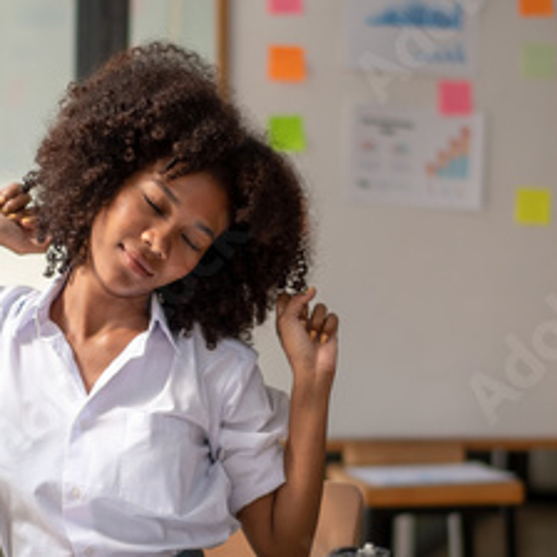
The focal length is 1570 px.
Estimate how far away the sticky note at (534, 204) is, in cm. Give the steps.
Endpoints: (532, 187), (532, 225)
Real span ≈ 9.6 cm
Span in pixels = 225 - 187 = 38 px
Distance = focal length · real span / span in pixels = 1570 · 9.6 / 38 = 396.6 cm
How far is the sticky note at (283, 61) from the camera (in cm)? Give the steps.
Endpoints: (266, 63), (306, 63)
Real span ≈ 9.9 cm
Span in pixels = 306 - 266 = 40 px
Distance = focal length · real span / span in pixels = 1570 · 9.9 / 40 = 388.6 cm
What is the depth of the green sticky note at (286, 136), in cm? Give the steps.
Endpoints: (267, 134), (305, 134)
Real span ≈ 9.7 cm
Span in pixels = 305 - 267 = 38 px
Distance = focal length · real span / span in pixels = 1570 · 9.7 / 38 = 400.8 cm
